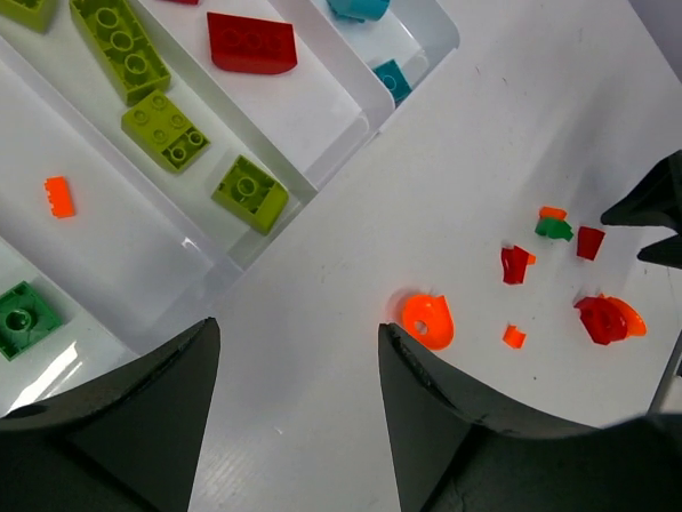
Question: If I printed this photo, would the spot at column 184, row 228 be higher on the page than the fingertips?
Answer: yes

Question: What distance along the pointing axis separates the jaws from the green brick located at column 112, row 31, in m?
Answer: ~0.217 m

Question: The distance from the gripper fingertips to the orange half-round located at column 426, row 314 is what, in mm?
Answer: ~237 mm

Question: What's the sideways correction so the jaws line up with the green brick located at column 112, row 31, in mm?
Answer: left: 126 mm

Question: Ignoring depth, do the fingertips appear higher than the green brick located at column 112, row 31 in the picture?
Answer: no

